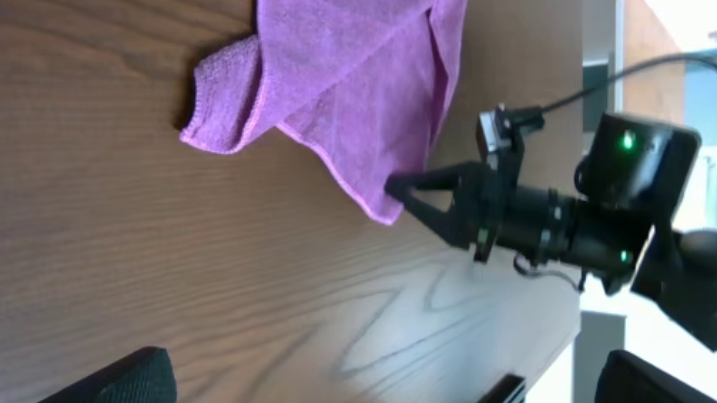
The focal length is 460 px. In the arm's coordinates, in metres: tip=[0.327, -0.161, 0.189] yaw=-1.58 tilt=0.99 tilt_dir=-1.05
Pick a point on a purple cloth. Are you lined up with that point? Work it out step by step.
Purple cloth: pixel (341, 77)
Where the gripper would land if it went straight down: (40, 272)
Gap right in the image ≈ 0.202 m
Gap up in the image ≈ 0.134 m
Image right, in the arm's axes = (cos(yaw), sin(yaw)) = (cos(-1.58), sin(-1.58)) = (-0.009, -1.000)
Image up, in the arm's axes = (-sin(yaw), cos(yaw)) = (1.000, -0.009)
Move = gap right * image right + gap up * image up = 0.202 * (-0.009, -1.000) + 0.134 * (1.000, -0.009) = (0.132, -0.203) m
New position = tip + move = (0.327, -0.161) + (0.132, -0.203) = (0.459, -0.364) m
Distance to move = sqrt(0.132^2 + (-0.203)^2) = 0.242 m
Lined up (within 0.02 m)? 0.242 >= 0.02, so no
